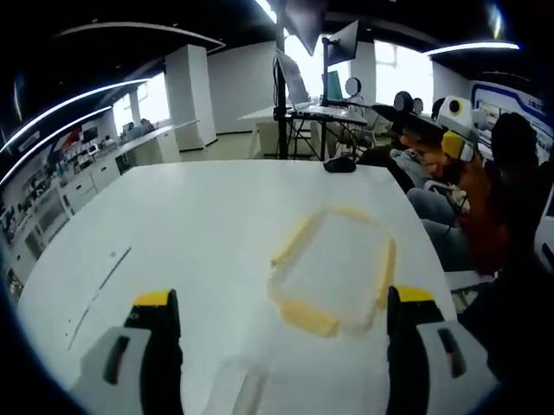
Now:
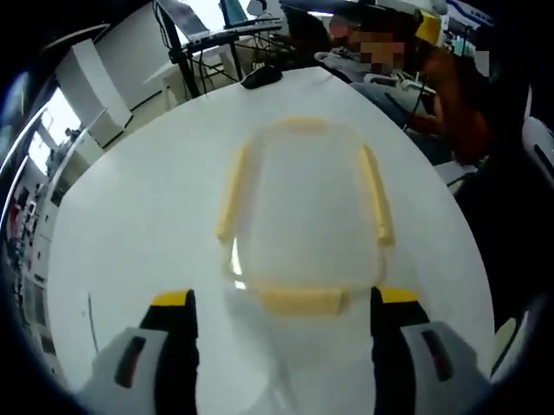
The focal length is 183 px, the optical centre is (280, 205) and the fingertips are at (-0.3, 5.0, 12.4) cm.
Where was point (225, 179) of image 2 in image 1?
[290, 231]
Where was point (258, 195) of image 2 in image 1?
[308, 249]
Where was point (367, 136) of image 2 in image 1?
[399, 235]
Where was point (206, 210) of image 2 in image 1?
[269, 244]
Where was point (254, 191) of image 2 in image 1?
[306, 246]
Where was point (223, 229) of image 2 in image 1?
[278, 258]
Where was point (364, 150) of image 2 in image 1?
[390, 243]
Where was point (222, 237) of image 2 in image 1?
[275, 262]
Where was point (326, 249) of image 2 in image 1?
[338, 292]
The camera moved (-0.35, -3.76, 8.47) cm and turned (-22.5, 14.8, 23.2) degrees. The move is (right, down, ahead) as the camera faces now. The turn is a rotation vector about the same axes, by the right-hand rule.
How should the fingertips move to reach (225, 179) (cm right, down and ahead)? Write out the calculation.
Match in image 1: (290, 231)
Lens distortion: too large to triangulate
Depth by eye ≈ 20.9 cm
Right of the camera ≈ -6.6 cm
Down from the camera ≈ -3.2 cm
Offset = (right, down, depth) - fingertips = (-6.6, -3.2, 20.9) - (-0.3, 5.0, 12.4) = (-6.3, -8.2, 8.5) cm
Between the fingers? no
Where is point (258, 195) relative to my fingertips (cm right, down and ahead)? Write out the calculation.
Match in image 1: (308, 249)
Lens distortion: small
Corrected for the turn = (308, 249) rotated by (22.5, -14.8, -23.2) degrees = (261, 173)
Shift in y = 173 - 195 = -22 px
Pixels from centre = 173 - 205 = -32 px
Depth = (focal length · move down - pixels from centre · move ahead) / shift = (183 · (-3.76) - (-32) · 8.47) / (-22) = (-688.08 - (-271.04)) / (-22) = -417.04 / (-22) = 19.0 cm
Right of the camera = (x - centre x) · depth / focal length = (258 - 280) · 19.0 / 183 = -2.3 cm
Down from the camera = (y - centre y) · depth / focal length = (195 - 205) · 19.0 / 183 = -1.0 cm
Offset = (right, down, depth) - fingertips = (-2.3, -1.0, 19.0) - (-0.3, 5.0, 12.4) = (-2.0, -6.0, 6.6) cm
Between the fingers? no
